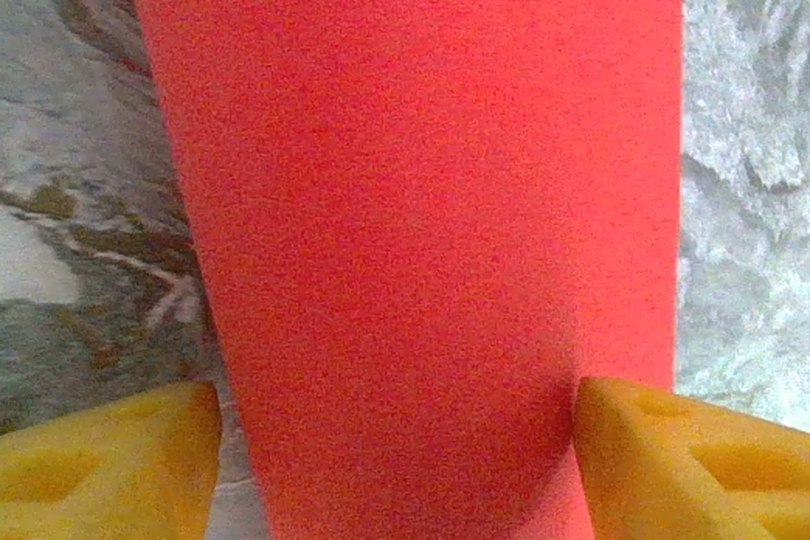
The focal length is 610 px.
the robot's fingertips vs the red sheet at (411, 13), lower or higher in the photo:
lower
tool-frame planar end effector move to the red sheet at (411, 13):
right by 0.002m and up by 0.059m
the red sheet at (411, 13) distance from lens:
0.071m
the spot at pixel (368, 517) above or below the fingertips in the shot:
below
